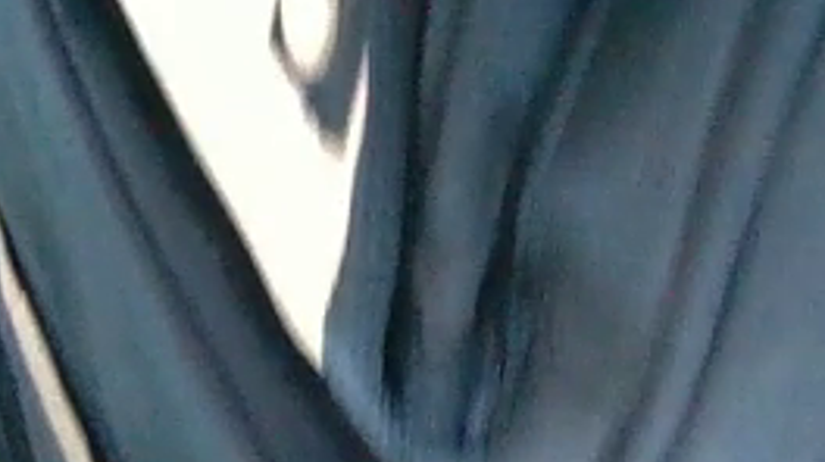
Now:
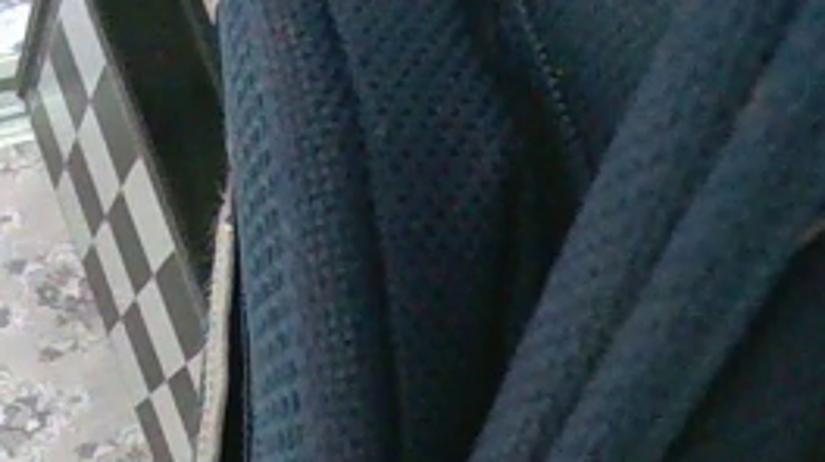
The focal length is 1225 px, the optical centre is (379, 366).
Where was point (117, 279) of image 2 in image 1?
out of view
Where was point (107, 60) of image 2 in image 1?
out of view
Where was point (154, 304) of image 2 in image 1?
out of view
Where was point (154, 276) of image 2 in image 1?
out of view
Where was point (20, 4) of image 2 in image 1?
out of view
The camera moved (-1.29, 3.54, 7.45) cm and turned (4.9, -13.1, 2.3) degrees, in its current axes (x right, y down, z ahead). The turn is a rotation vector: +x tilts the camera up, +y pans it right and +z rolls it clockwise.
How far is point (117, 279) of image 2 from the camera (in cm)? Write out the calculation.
In image 1: out of view, so can't triangulate
Estimated depth ~ 56.9 cm
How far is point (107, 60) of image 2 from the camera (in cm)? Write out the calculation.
In image 1: out of view, so can't triangulate
Estimated depth ~ 48.2 cm
